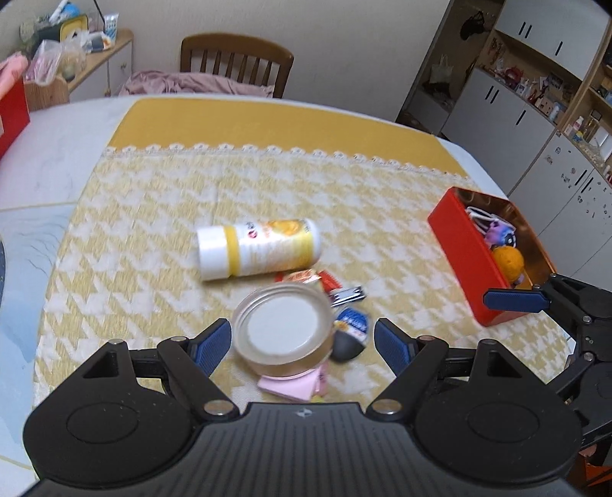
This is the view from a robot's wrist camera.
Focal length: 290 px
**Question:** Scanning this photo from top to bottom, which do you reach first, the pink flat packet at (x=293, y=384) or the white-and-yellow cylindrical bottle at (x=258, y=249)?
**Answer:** the white-and-yellow cylindrical bottle

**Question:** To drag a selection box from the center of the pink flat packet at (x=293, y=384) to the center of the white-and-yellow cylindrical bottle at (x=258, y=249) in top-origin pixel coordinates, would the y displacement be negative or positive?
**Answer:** negative

